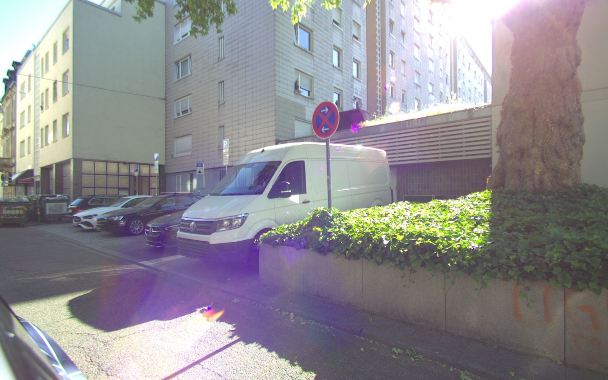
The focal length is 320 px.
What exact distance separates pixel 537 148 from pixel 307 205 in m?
4.41

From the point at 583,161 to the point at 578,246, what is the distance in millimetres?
4174

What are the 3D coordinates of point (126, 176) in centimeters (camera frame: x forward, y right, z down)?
(2265, -1239, -89)

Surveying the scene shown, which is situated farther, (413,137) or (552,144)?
(413,137)

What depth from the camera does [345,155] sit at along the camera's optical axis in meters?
8.16

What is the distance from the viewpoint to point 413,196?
39.1 ft

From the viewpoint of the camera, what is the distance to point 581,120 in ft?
18.4

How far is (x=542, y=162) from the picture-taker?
569 centimetres

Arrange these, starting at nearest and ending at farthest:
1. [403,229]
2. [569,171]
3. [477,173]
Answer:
[403,229] < [569,171] < [477,173]

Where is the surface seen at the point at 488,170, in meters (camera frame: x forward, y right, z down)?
(11.19, 6.69, -0.63)

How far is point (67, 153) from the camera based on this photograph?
20639mm

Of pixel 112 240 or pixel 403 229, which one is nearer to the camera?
pixel 403 229

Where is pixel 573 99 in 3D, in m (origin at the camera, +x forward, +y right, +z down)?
(5.64, 4.90, -1.55)

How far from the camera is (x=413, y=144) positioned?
1338 cm

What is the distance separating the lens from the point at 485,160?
11258 mm

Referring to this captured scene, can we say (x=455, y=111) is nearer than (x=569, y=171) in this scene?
No

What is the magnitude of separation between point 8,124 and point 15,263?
39.5 m

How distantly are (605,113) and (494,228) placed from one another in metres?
8.01

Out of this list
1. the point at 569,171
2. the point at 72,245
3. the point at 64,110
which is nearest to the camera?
the point at 569,171

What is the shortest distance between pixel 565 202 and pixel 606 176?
568 cm

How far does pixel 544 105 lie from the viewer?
18.5 ft

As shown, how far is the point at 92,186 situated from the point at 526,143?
23.5 m

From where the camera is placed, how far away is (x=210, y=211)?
574 cm
